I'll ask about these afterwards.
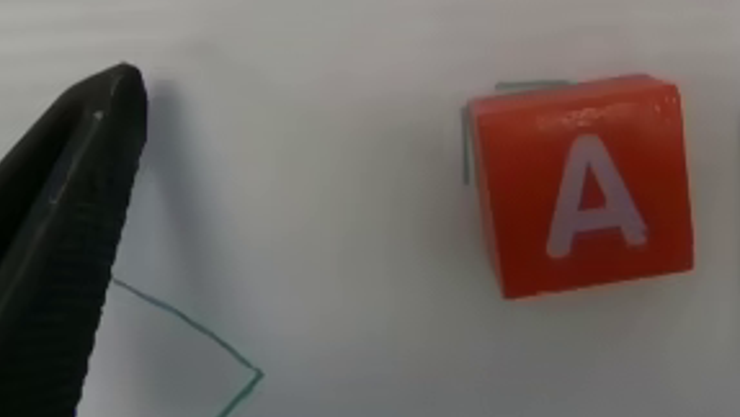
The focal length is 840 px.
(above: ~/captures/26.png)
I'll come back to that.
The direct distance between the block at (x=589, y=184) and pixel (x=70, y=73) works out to 3.2 in.
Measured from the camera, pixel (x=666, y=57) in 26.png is 5.2 in away.
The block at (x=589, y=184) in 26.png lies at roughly 4.8 in from the camera.
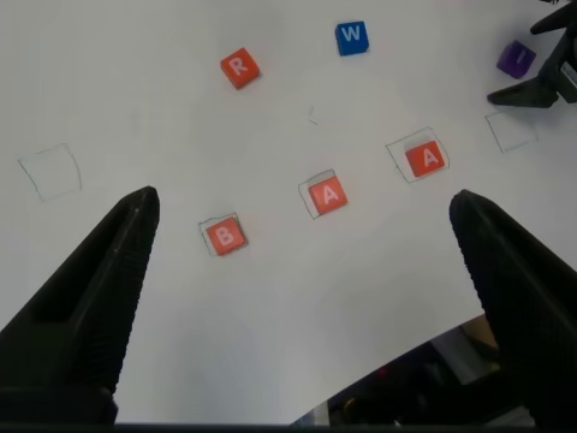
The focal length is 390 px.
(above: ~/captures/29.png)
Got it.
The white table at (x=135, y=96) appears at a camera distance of 15.6 in.
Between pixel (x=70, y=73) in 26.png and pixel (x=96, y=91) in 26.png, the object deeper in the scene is pixel (x=70, y=73) in 26.png.
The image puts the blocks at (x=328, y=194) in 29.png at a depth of 15.7 in.
